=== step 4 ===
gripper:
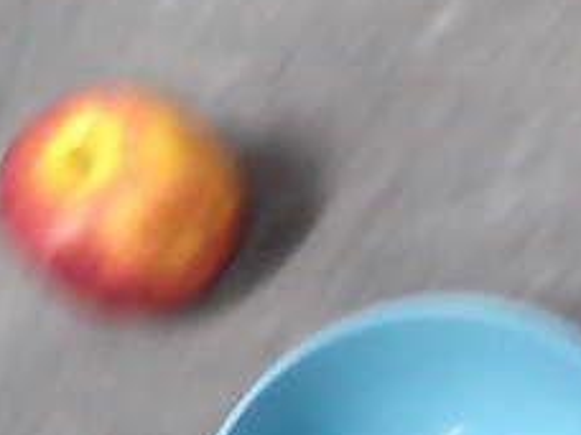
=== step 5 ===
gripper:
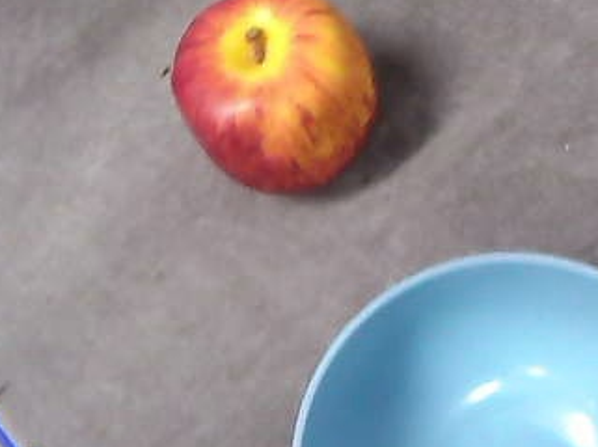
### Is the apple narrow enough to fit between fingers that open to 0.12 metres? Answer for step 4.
Yes.

